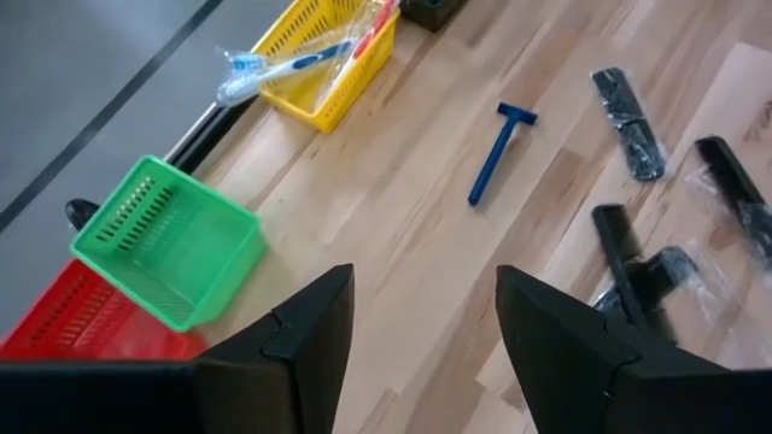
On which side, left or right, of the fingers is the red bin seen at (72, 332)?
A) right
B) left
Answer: B
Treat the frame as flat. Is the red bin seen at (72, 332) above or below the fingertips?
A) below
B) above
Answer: A
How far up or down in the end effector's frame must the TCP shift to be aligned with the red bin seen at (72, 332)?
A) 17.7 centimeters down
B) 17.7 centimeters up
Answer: A
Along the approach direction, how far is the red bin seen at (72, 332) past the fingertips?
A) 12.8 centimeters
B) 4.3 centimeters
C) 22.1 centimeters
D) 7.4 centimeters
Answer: C
